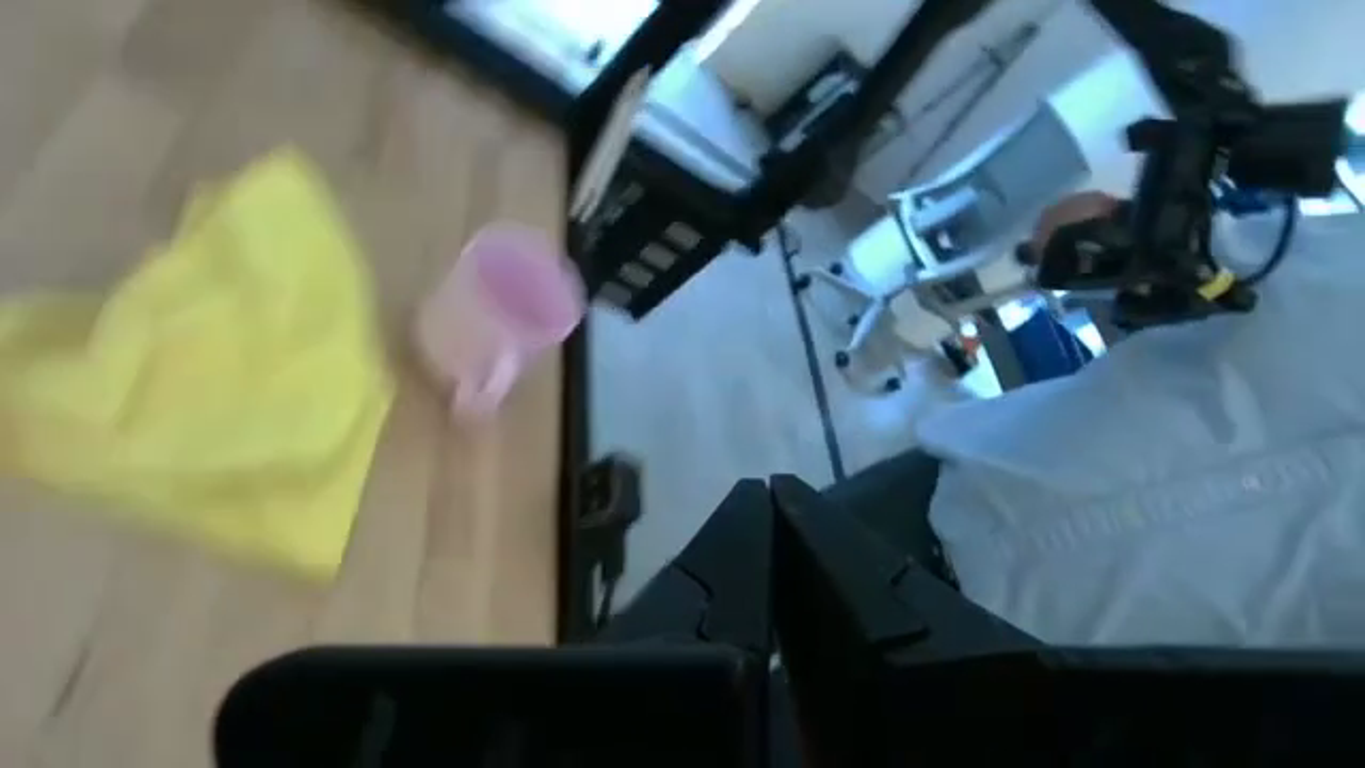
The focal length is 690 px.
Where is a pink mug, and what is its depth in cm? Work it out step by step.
Pixel: (485, 344)
Edges: (448, 273), (533, 358)
Span in pixels = sqrt((533 - 448)**2 + (358 - 273)**2) = 120 px
Actual span ~ 7.6 cm
Distance = focal length * actual span / span in pixels = 690 * 7.6 / 120 = 43.7 cm
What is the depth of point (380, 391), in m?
0.431
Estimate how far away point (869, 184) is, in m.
4.296
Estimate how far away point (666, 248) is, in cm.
89.2
